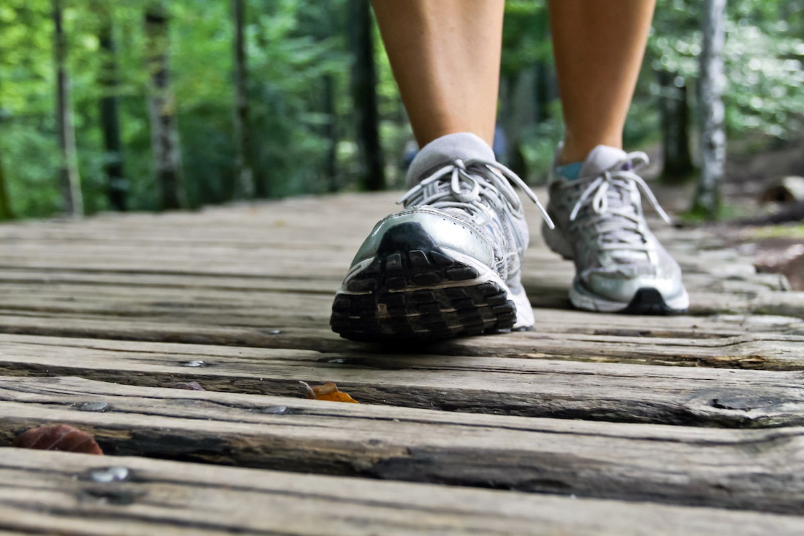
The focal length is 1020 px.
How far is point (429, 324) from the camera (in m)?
0.61
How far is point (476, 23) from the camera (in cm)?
70.8
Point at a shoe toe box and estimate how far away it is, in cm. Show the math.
Pixel: (426, 236)
Edge pixels: (370, 234), (490, 244)
Size in pixels = √((490 − 370)² + (244 − 234)²) = 120 px
Physical size ≈ 6.9 cm
Depth = focal length × physical size / size in pixels = 1020 × 6.9 / 120 = 58.6 cm
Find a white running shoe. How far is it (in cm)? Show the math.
Pixel: (442, 253)
Edge pixels: (382, 338), (503, 166)
Size in pixels = √((503 − 382)² + (338 − 166)²) = 210 px
Physical size ≈ 12.4 cm
Depth = focal length × physical size / size in pixels = 1020 × 12.4 / 210 = 60.2 cm
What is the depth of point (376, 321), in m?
0.60
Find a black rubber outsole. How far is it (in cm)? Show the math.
Pixel: (418, 295)
Edge pixels: (339, 291), (513, 303)
Size in pixels = √((513 − 339)² + (303 − 291)²) = 174 px
Physical size ≈ 10.0 cm
Depth = focal length × physical size / size in pixels = 1020 × 10.0 / 174 = 58.6 cm
